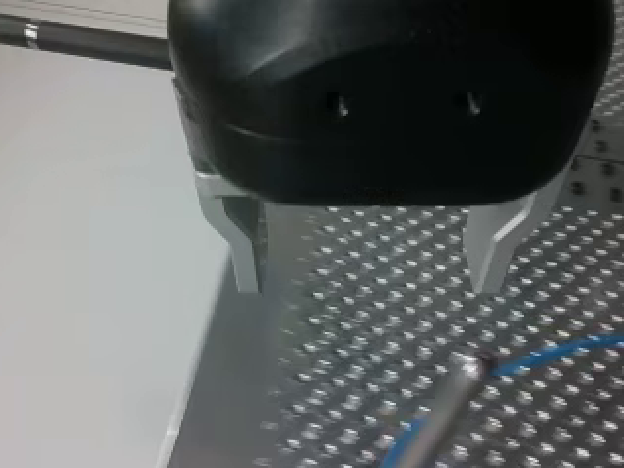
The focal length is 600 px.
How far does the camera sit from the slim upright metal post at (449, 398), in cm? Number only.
19.2
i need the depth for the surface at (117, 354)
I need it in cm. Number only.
34.2
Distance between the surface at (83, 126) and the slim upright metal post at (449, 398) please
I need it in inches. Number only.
15.2
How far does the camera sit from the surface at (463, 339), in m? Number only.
0.371
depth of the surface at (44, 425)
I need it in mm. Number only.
310
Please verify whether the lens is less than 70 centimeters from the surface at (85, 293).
yes
